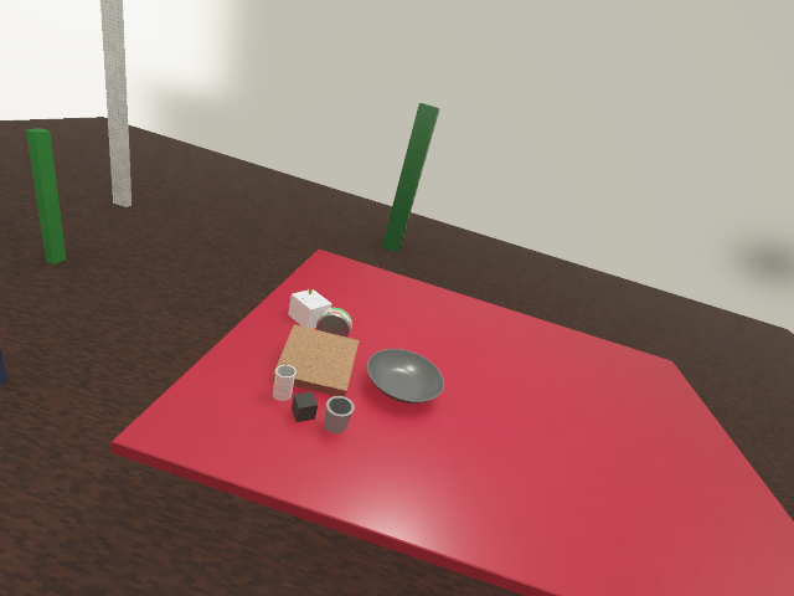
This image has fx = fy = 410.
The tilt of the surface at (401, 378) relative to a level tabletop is 2°.
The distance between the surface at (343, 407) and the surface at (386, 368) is 7.8 in.
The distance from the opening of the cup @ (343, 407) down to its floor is 1.7 in.
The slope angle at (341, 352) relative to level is 16°.
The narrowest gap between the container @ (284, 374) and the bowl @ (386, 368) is 6.4 in.
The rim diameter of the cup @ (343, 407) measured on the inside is 1.7 in.
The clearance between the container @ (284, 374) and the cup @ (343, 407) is 3.3 in.
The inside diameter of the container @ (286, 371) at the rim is 1.4 in.
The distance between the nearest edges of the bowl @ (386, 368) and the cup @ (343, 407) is 3.4 in.
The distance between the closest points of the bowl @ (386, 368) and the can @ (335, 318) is 3.6 in.
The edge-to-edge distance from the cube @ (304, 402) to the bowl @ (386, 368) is 5.3 in.
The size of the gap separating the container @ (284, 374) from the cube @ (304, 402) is 0.9 in.
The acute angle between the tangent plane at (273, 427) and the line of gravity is 90°.
